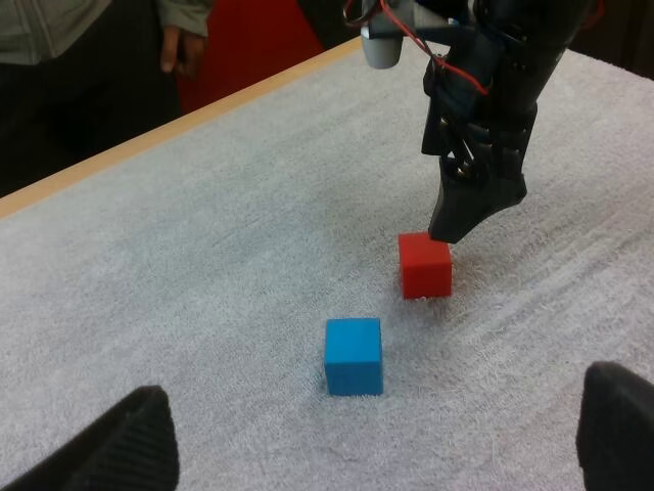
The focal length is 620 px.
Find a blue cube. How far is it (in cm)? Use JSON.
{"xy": [353, 340], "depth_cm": 43.3}
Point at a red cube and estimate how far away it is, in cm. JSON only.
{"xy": [425, 260], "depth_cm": 48.5}
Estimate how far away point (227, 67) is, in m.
1.086
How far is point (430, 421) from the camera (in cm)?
42.5
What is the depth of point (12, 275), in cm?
58.2
